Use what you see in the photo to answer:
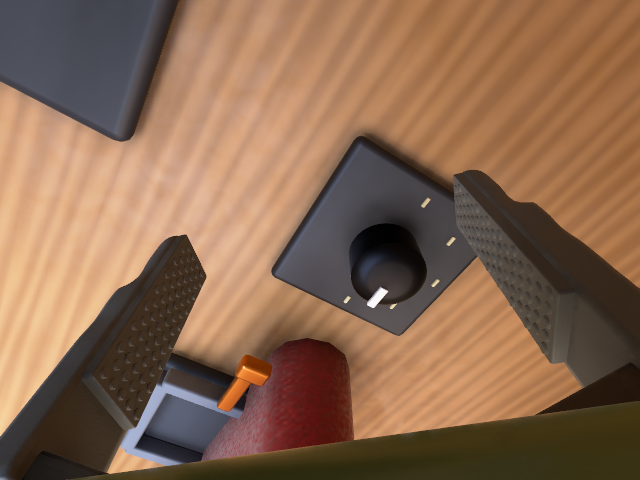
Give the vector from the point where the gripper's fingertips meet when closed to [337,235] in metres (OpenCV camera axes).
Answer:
(0.013, 0.001, 0.124)

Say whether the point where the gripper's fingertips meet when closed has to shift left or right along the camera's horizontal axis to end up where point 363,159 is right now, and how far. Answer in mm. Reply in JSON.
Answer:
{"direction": "right", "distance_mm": 29}

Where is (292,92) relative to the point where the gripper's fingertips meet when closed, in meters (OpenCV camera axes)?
(-0.017, -0.089, 0.086)

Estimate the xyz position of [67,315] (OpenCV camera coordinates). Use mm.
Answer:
(-226, 67, 328)

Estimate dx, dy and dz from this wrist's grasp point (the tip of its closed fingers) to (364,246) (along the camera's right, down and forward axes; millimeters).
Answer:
(30, 8, 103)

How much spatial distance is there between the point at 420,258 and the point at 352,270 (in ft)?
0.150

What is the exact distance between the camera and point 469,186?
12.3 centimetres

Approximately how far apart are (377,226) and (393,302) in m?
0.055

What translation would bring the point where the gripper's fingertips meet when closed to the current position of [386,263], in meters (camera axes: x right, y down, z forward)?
(0.044, 0.019, 0.095)

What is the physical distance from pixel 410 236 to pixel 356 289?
53 mm

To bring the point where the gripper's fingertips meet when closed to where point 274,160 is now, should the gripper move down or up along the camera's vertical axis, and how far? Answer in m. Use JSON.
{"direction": "up", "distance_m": 0.051}

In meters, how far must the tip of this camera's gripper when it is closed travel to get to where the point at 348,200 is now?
0.114

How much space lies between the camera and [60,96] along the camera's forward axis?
21.9cm

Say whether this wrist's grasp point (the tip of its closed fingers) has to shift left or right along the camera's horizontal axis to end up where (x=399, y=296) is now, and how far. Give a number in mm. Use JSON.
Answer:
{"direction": "right", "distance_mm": 55}

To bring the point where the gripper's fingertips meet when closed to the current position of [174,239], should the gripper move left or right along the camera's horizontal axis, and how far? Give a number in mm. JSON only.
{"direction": "left", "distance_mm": 57}

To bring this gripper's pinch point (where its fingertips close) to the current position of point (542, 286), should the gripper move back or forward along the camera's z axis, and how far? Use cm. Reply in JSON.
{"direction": "back", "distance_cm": 6.6}

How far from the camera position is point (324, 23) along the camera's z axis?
0.701ft

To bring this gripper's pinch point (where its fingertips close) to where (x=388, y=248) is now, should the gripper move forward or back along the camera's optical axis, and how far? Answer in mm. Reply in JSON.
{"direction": "forward", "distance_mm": 93}

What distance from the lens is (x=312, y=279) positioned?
290 mm

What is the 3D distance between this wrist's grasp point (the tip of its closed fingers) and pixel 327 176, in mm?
121
